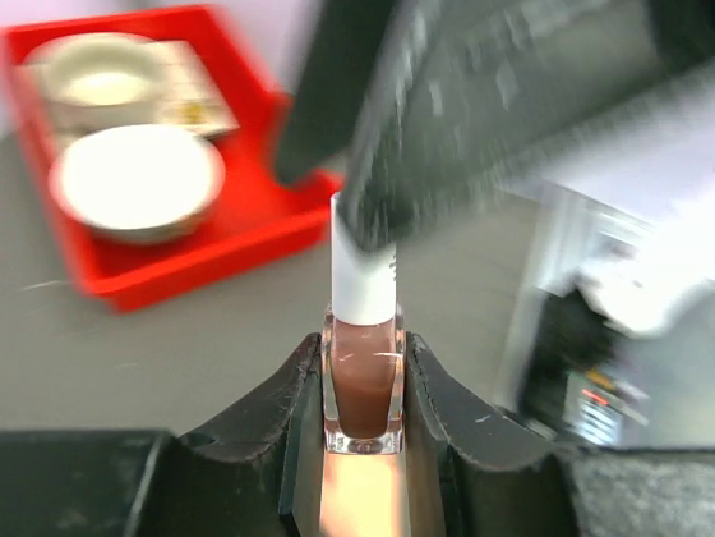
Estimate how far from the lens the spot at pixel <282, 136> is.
15.2 cm

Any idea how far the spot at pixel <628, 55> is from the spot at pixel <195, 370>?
50.0 cm

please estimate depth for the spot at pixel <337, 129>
15.5 cm

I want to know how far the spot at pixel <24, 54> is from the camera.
65.7 cm

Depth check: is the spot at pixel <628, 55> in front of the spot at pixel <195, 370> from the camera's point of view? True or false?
true

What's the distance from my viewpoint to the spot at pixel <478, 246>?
67.9 cm

